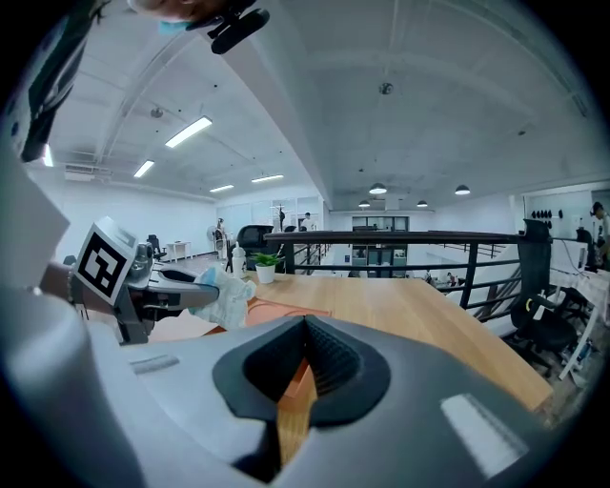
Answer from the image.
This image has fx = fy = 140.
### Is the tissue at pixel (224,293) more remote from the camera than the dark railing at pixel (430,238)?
No.

